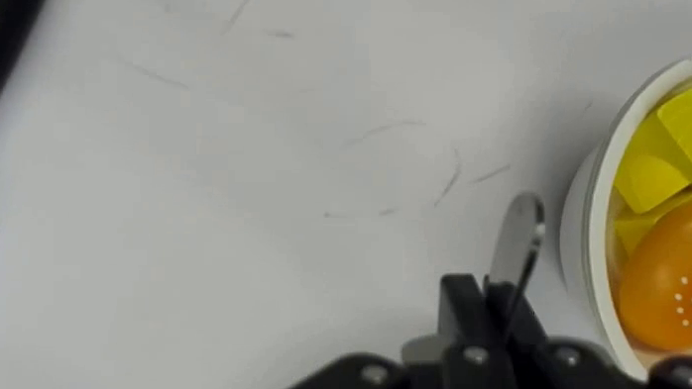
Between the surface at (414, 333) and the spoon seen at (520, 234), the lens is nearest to the spoon seen at (520, 234).
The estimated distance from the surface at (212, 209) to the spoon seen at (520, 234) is 14.3 cm.
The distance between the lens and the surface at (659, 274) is 30.4 cm.
